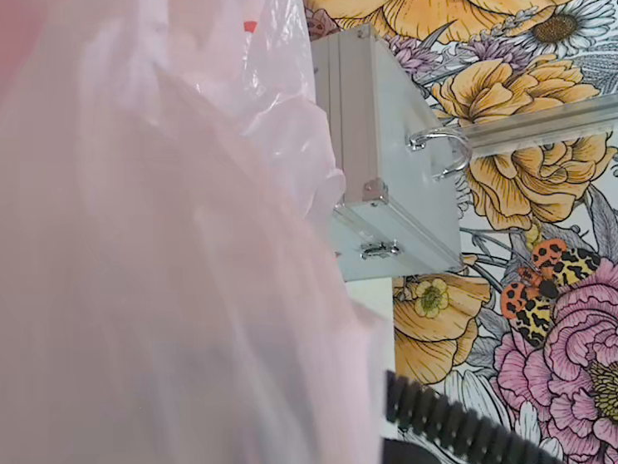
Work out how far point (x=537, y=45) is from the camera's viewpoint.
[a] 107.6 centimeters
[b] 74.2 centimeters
b
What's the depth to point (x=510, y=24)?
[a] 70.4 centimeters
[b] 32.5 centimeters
a
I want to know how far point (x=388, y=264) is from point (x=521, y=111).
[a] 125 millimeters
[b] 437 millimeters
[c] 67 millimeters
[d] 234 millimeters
b
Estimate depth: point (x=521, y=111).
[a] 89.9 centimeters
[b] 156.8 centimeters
a
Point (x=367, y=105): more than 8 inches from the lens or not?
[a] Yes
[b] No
a
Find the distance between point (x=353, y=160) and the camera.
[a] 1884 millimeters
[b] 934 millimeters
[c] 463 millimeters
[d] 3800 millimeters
c
